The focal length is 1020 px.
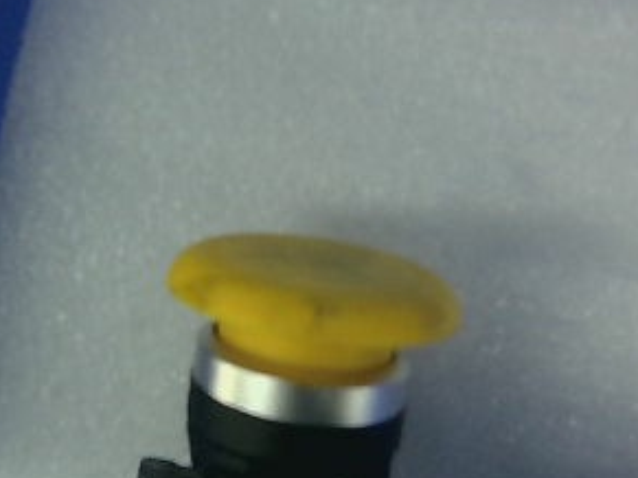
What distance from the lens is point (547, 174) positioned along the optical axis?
164 millimetres

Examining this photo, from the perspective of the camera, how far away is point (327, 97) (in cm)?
16.0

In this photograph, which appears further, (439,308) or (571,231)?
(571,231)

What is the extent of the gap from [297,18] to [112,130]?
34 millimetres

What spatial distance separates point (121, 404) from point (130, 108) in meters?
0.049

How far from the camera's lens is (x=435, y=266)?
166 mm

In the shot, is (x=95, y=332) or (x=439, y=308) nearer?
(x=439, y=308)

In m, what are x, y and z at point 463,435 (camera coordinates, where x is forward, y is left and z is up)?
(0.171, -0.023, -0.032)

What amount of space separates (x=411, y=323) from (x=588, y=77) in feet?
0.179

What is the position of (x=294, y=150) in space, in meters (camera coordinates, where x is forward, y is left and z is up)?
(0.162, 0.004, 0.014)

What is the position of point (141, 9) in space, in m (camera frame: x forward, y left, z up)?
(0.157, 0.028, 0.036)

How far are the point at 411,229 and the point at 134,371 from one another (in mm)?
51

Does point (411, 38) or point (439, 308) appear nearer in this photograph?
point (439, 308)

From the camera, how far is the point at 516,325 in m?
0.168

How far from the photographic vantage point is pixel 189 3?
15.7 centimetres

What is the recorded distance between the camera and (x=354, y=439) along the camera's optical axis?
0.134 meters

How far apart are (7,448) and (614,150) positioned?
10.9 centimetres

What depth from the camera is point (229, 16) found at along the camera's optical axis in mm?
158

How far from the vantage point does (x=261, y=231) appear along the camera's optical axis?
164 mm

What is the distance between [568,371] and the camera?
16.9cm

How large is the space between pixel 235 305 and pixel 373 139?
43 millimetres
